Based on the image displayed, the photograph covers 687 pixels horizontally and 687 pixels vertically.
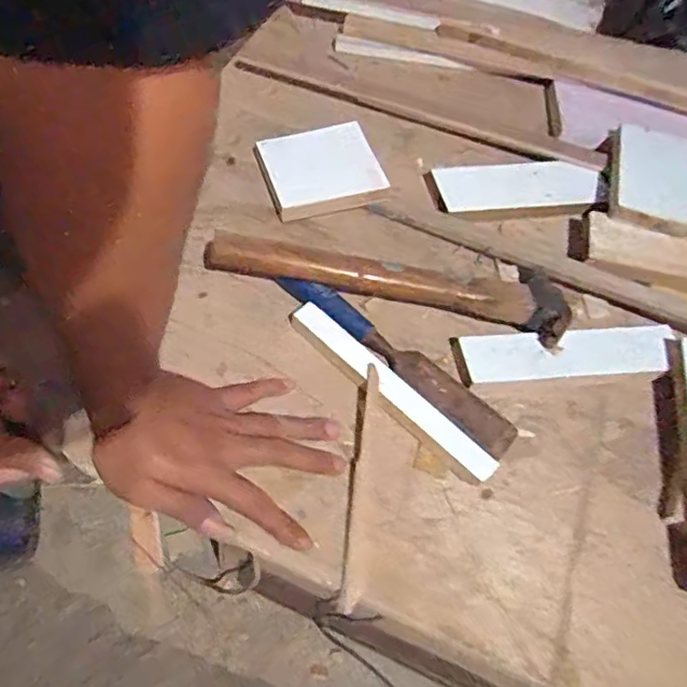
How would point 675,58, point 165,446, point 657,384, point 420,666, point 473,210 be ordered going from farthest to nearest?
point 420,666
point 675,58
point 473,210
point 657,384
point 165,446

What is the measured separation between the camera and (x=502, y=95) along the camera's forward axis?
2.476 feet

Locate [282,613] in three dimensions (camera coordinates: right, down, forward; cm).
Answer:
(-11.2, 49.2, 108.9)

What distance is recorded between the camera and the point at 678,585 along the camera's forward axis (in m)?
0.457

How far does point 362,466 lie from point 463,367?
0.127m

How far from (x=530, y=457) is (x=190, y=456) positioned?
269 millimetres

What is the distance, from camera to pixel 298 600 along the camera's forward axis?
41.81 inches

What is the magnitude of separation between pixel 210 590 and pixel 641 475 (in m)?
0.852

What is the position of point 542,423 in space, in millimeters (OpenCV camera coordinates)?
(162, 66, 514)

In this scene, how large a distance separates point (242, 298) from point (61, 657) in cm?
85.9

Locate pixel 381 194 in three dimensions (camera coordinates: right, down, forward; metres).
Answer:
(0.037, -0.151, 0.630)

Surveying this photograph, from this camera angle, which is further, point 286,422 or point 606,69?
point 606,69

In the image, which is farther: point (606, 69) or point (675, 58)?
point (675, 58)

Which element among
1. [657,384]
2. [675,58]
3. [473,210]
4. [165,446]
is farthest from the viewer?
[675,58]

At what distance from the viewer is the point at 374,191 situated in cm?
59.9

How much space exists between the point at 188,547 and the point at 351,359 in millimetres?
757

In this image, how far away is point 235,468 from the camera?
420mm

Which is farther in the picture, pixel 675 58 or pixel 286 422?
pixel 675 58

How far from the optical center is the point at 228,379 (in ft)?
1.635

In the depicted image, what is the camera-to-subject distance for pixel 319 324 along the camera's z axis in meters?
0.516

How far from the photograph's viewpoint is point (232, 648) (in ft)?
3.453

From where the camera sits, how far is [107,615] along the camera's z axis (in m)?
1.072

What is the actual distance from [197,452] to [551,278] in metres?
0.372
